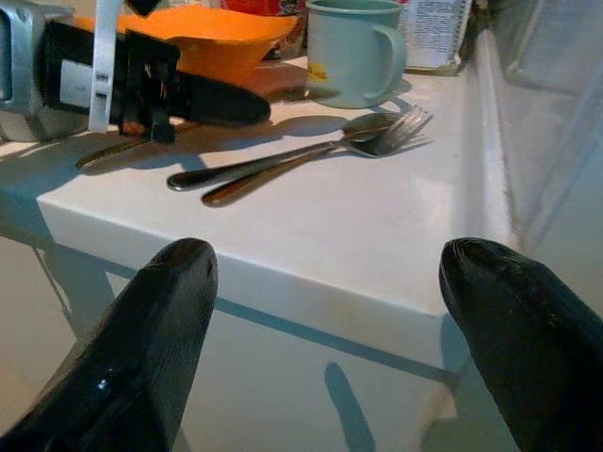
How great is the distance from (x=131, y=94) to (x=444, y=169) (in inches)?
7.68

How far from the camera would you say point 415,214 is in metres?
0.212

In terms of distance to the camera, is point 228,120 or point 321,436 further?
point 321,436

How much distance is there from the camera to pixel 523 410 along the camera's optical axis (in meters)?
0.070

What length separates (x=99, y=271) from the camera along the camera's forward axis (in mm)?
267

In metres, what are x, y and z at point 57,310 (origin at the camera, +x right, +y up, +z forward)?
(-0.219, -0.080, 0.340)

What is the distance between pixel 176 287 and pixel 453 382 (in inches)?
6.57

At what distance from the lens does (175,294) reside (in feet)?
0.235

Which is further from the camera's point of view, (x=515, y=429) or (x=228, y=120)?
(x=228, y=120)

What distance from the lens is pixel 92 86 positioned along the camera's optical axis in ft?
0.633

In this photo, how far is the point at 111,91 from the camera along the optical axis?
19.7 cm

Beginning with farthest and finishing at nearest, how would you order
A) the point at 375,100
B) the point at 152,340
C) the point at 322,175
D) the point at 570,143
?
the point at 375,100 → the point at 322,175 → the point at 570,143 → the point at 152,340

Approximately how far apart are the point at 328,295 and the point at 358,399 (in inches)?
4.15

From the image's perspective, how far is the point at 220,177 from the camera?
0.234 meters

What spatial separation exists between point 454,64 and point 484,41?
44 millimetres

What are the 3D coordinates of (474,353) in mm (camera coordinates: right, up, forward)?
(40, -31, 88)

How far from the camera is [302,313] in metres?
0.186

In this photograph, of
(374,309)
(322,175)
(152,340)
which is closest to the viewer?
(152,340)

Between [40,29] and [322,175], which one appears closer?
[40,29]

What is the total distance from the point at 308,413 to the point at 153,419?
242 millimetres

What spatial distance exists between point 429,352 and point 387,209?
0.080 m

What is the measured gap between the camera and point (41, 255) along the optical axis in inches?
11.25

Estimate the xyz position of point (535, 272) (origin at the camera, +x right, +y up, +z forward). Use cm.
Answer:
(4.5, -1.0, 7.2)
